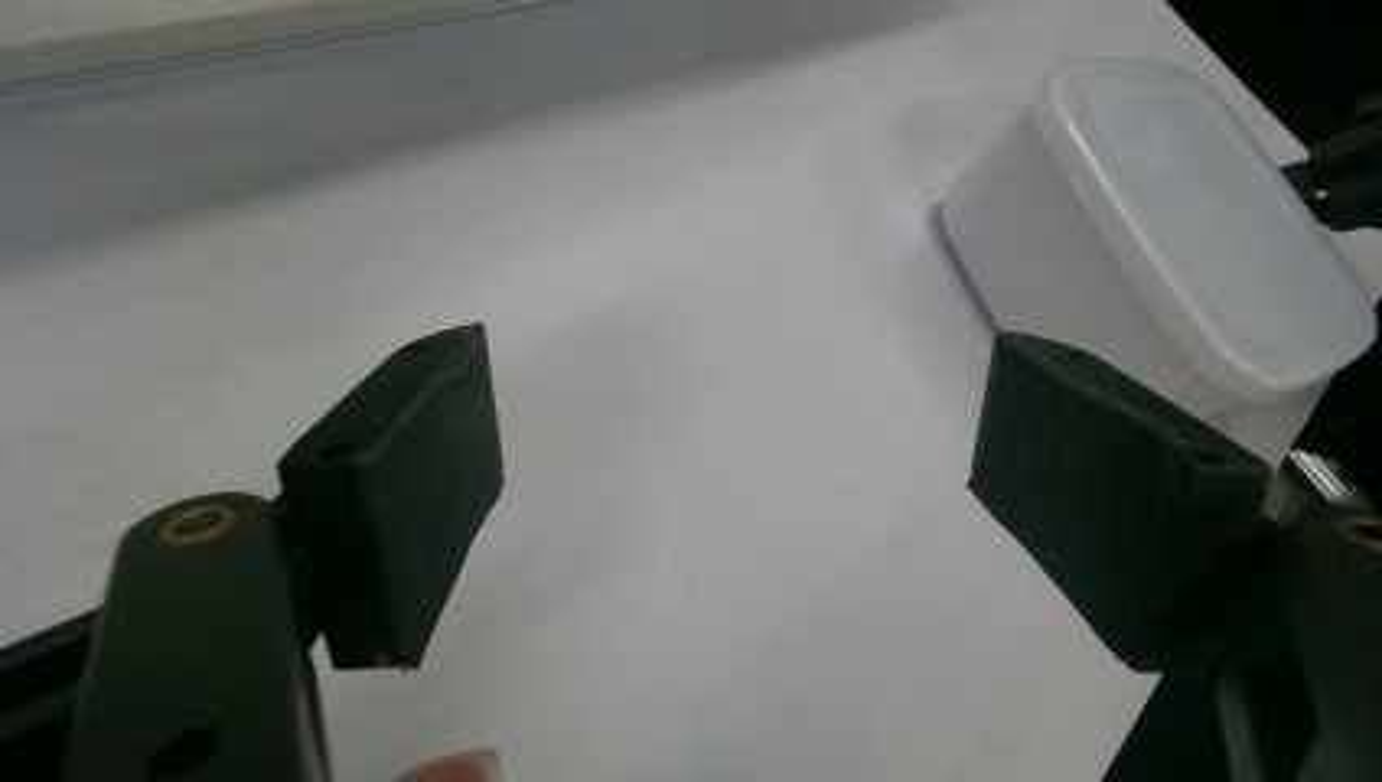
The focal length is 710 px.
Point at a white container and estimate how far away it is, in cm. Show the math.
Location: (1148, 252)
Opposite edges: (1033, 105), (1252, 401)
Size in the image = √((1252 - 1033)² + (401 - 105)²) = 368 px
True size ≈ 11.0 cm
Distance = focal length × true size / size in the image = 710 × 11.0 / 368 = 21.2 cm
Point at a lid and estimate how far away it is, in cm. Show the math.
Location: (1240, 272)
Opposite edges: (1081, 62), (1316, 379)
Size in the image = √((1316 - 1081)² + (379 - 62)²) = 395 px
True size ≈ 12.2 cm
Distance = focal length × true size / size in the image = 710 × 12.2 / 395 = 21.9 cm
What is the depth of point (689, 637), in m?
0.170
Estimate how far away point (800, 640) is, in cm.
18.0
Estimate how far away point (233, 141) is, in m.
0.177
